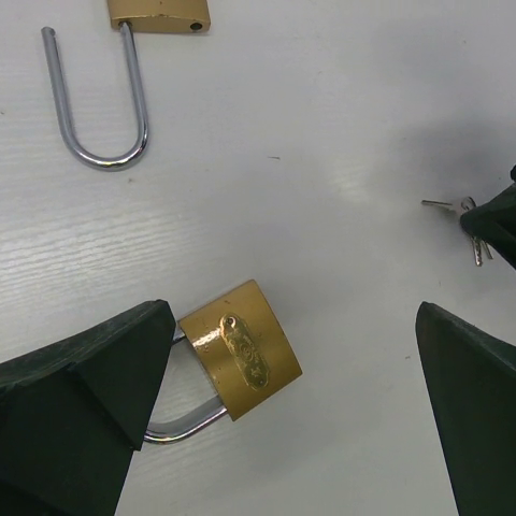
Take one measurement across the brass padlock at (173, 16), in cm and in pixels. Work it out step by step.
Real size ≈ 5.5 cm
Edge pixels: (110, 16), (209, 16)
Apparent size = 209 − 110 = 99 px
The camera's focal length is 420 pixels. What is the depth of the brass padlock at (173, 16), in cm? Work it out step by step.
Depth = focal length × real size / apparent size = 420 × 5.5 / 99 = 23.3 cm
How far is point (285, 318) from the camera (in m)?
0.270
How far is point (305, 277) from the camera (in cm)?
27.8
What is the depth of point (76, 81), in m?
0.232
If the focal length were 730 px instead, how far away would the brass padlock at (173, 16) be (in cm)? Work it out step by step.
Depth = focal length × real size / apparent size = 730 × 5.5 / 99 = 40.6 cm
